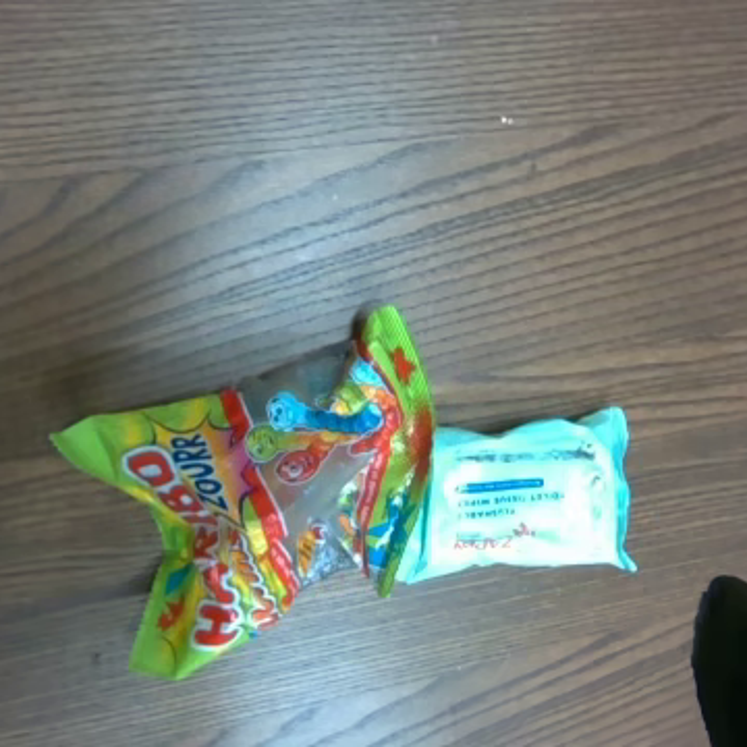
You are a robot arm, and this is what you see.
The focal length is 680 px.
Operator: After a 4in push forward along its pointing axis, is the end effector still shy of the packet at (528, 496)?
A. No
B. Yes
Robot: B
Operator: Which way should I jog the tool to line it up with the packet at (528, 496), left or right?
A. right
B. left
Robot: A
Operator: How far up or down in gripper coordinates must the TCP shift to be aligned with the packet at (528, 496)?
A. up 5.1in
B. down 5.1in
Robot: B
